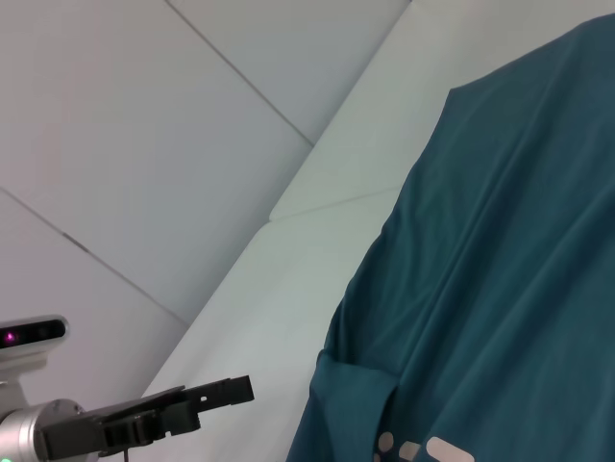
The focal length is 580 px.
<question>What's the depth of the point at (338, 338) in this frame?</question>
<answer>approx. 517 millimetres</answer>
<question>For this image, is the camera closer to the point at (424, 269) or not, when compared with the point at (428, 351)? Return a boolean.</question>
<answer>false</answer>
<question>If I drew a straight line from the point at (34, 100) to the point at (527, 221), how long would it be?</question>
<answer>approx. 745 millimetres</answer>
